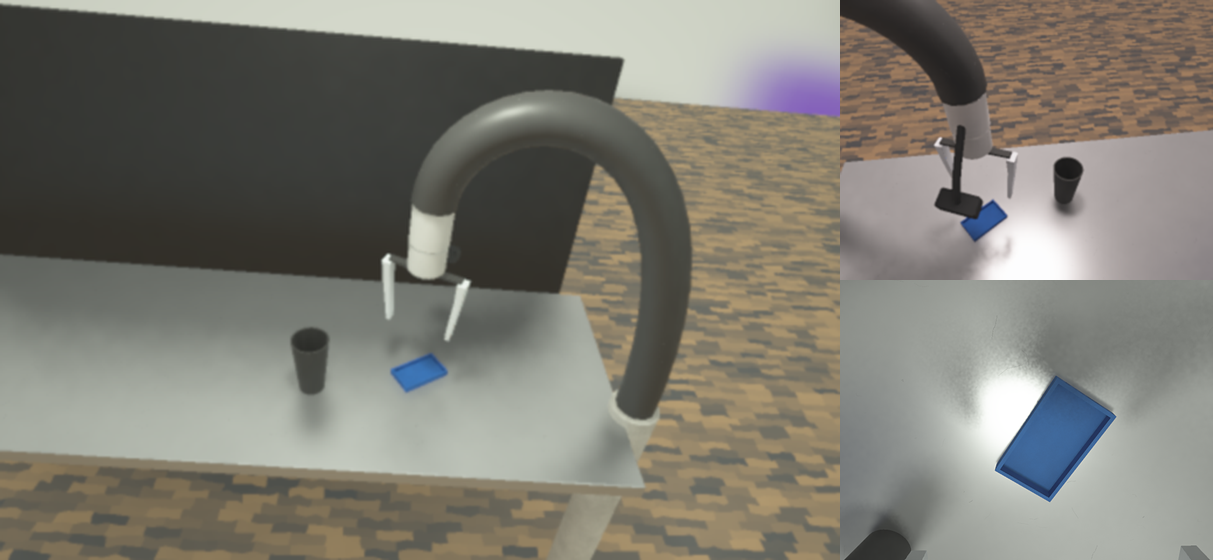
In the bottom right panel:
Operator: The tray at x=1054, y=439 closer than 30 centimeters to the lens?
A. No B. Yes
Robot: B.
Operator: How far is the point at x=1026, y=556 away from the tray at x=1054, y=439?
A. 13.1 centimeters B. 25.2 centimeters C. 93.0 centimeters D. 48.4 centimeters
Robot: A.
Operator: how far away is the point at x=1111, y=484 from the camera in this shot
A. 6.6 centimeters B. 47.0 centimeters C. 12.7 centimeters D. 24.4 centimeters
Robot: D.
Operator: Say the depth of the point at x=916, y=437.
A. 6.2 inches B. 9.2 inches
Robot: B.
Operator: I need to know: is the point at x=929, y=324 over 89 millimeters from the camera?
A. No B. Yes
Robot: B.
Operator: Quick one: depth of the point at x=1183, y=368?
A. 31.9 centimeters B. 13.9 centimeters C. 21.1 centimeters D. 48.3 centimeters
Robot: C.
